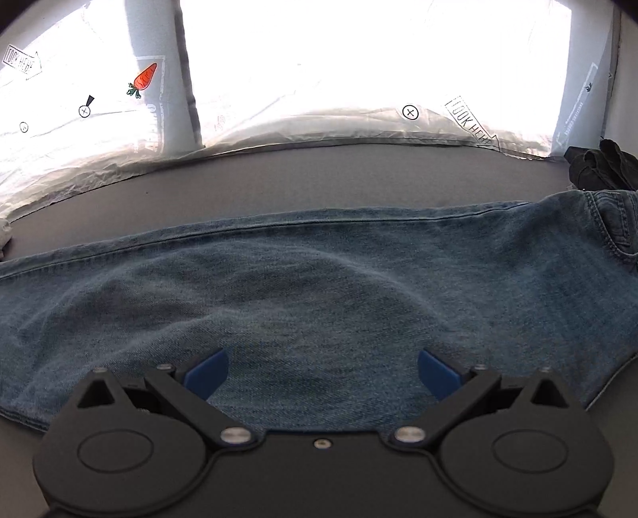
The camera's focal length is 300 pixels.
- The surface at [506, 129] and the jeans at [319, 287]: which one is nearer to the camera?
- The closer one is the jeans at [319, 287].
